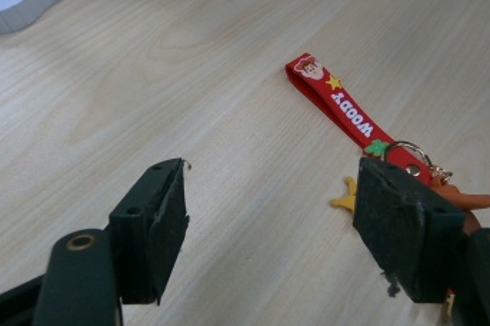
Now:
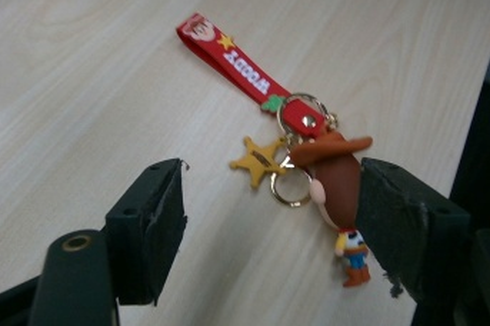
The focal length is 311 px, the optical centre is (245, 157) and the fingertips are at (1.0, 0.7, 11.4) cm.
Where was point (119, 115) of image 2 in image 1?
[224, 138]
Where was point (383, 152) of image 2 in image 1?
out of view
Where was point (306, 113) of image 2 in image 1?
[410, 162]
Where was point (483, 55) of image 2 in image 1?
out of view
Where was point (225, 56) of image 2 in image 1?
[332, 96]
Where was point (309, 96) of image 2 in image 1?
[413, 145]
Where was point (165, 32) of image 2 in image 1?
[271, 66]
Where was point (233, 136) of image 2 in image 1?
[334, 174]
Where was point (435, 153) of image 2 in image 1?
out of view
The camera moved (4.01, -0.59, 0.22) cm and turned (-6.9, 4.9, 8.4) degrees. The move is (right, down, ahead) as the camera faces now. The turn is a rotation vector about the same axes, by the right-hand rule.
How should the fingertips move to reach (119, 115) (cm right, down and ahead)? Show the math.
Match in image 1: (224, 138)
Lens distortion: small
With the camera's turn undone = (224, 138) rotated by (6.9, -4.9, -8.4) degrees = (191, 105)
Disparity in x = 191 - 119 = 72 px
Pixels from centre = 191 - 245 = -54 px
Depth = (focal length × move right - pixels from centre × move ahead) / disparity = (311 × 4.01 - (-54) × 0.22) / 72 = (1247.11 - (-11.88)) / 72 = 1258.99 / 72 = 17.5 cm
Right of the camera = (x - centre x) × depth / focal length = (119 - 245) × 17.5 / 311 = -7.1 cm
Down from the camera = (y - centre y) × depth / focal length = (115 - 157) × 17.5 / 311 = -2.4 cm
Offset = (right, down, depth) - fingertips = (-7.1, -2.4, 17.5) - (1.0, 0.7, 11.4) = (-8.1, -3.1, 6.1) cm
Would closing now pinch that exact spot? no
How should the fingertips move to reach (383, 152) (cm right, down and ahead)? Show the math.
Match in image 1: out of view, so can't triangulate
Estimated depth ≈ 17.4 cm
Right of the camera = (x - centre x) × depth / focal length = (383 - 245) × 17.4 / 311 = 7.7 cm
Down from the camera = (y - centre y) × depth / focal length = (152 - 157) × 17.4 / 311 = -0.3 cm
Offset = (right, down, depth) - fingertips = (7.7, -0.3, 17.4) - (1.0, 0.7, 11.4) = (6.7, -1.0, 6.0) cm
Would closing now pinch that exact spot? no
